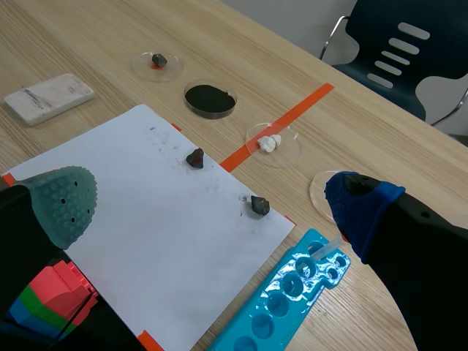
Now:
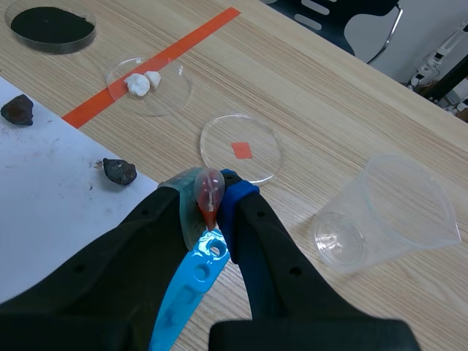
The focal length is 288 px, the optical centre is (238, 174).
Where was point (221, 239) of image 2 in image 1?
[343, 256]
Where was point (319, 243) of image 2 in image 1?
hidden
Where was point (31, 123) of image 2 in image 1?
[202, 167]
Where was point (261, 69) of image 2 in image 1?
[352, 134]
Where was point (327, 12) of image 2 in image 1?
[399, 73]
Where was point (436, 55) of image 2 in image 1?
out of view
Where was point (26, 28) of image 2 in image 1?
[193, 100]
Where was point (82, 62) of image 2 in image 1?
[228, 125]
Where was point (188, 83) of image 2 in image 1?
[299, 144]
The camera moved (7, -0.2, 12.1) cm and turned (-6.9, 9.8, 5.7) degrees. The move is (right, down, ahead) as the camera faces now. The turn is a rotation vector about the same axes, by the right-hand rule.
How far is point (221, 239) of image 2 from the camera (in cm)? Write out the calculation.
In image 1: (343, 256)
Lens distortion: small
Without the rotation = (343, 256) rotated by (6.9, -9.8, -5.7) degrees = (294, 209)
Disparity in x = 294 - 221 = 73 px
Pixels from centre = 294 - 238 = 56 px
Depth = (focal length * move right - pixels from centre * move ahead) / disparity = (288 * 7 - 56 * 12.1) / 73 = (2016 - 677.6) / 73 = 1338.4 / 73 = 18.3 cm
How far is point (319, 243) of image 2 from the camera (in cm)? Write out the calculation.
In image 1: hidden, so can't triangulate
Depth by eye: about 26.4 cm
